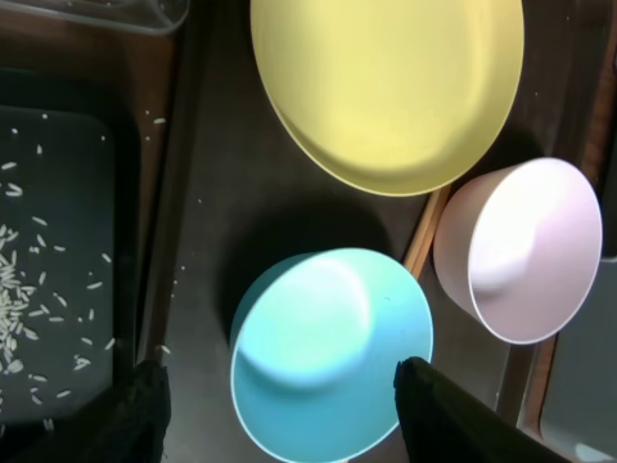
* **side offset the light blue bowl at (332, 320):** Right 3.4 cm
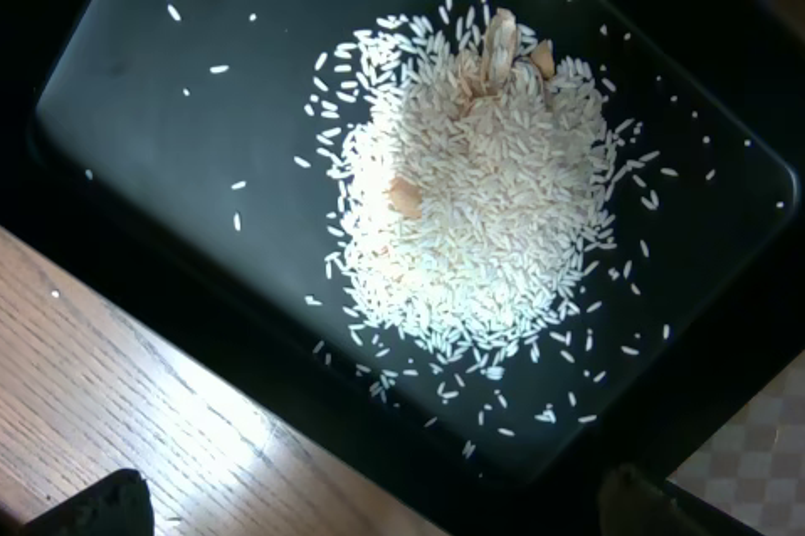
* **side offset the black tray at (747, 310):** Right 13.9 cm
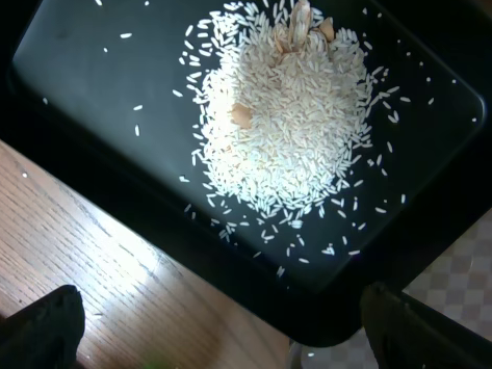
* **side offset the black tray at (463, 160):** Right 14.6 cm
